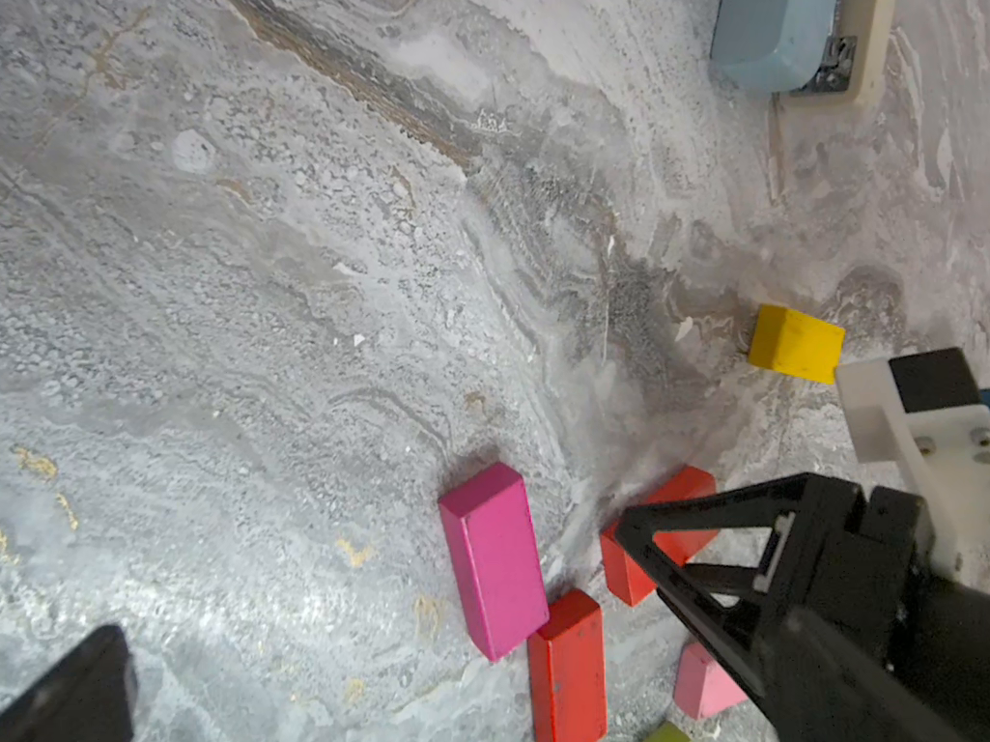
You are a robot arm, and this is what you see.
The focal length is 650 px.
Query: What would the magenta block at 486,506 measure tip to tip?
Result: 2.5 inches
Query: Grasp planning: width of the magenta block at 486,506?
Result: 1.2 inches
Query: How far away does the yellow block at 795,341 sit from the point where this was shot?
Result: 12.0 inches
